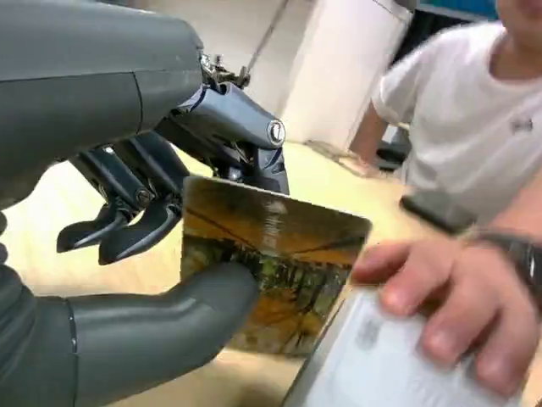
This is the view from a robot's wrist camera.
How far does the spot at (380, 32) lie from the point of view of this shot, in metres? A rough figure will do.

Roughly 0.61 metres.

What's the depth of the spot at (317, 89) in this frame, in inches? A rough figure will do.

Roughly 23 inches from the viewpoint.

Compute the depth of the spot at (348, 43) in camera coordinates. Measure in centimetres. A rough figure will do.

Estimated at 57 centimetres.

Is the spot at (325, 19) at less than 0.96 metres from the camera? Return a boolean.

True

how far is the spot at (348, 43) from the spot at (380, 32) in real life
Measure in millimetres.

About 74 millimetres, straight-line.

